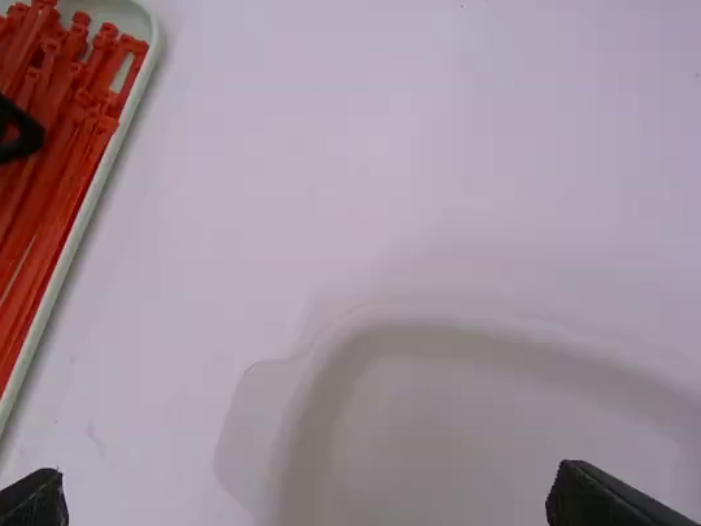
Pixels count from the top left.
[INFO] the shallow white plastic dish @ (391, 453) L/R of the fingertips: right
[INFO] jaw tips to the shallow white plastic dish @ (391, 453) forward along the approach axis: 4.5 inches
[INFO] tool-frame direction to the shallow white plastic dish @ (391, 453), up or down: down
